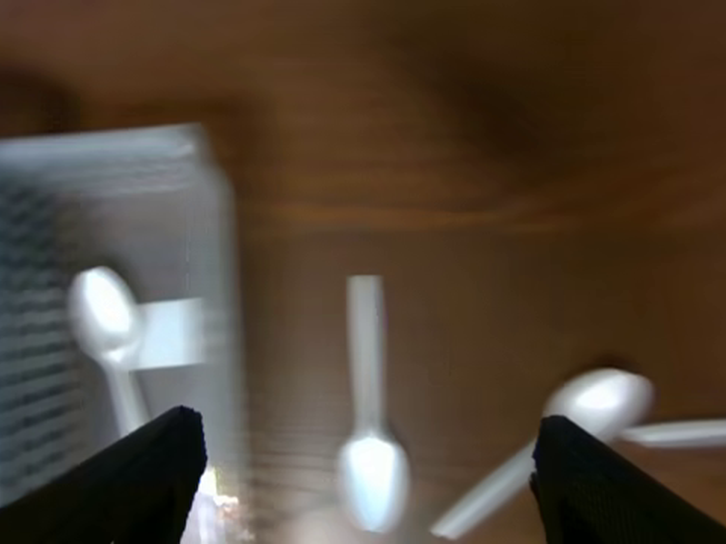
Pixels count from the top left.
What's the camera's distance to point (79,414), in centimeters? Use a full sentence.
Seen from the camera, point (79,414) lies at a depth of 33.0cm.

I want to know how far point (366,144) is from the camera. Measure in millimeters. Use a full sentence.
From where the picture was taken, point (366,144) is about 345mm away.

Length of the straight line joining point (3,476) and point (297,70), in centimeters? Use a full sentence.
Point (297,70) lies at a distance from point (3,476) of about 30.5cm.

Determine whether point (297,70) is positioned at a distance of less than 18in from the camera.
yes

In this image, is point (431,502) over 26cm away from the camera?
yes

